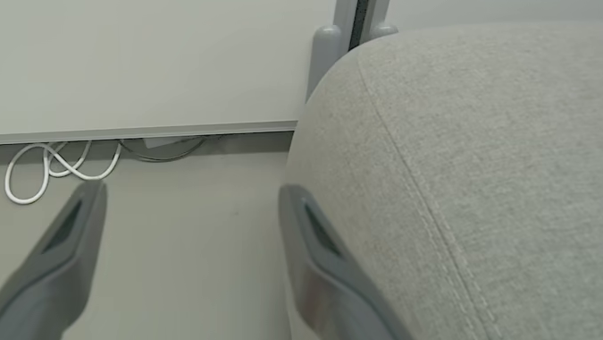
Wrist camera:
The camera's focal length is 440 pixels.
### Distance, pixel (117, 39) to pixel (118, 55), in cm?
Around 2.5 cm, point to point.

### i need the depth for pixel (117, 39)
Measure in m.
I'd estimate 0.584 m.

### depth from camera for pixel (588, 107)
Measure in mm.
271 mm or so.

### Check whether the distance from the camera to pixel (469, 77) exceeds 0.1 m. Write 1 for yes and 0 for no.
1

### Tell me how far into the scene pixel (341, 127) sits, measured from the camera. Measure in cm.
Maybe 32.7 cm.

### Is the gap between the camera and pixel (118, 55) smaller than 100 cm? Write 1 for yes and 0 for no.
1

